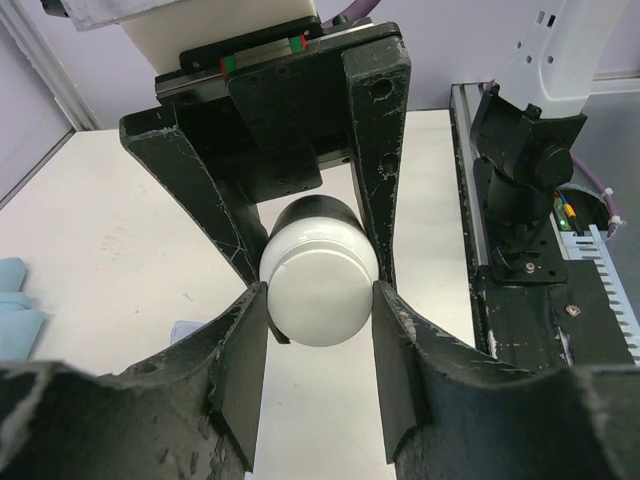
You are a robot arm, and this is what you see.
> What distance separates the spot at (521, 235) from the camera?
40.8 cm
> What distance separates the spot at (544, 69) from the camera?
29.9 cm
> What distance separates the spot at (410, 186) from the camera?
51.0 cm
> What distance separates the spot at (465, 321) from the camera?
37.2 cm
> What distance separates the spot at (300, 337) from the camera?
14.4 cm
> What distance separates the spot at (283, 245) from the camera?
15.2 cm
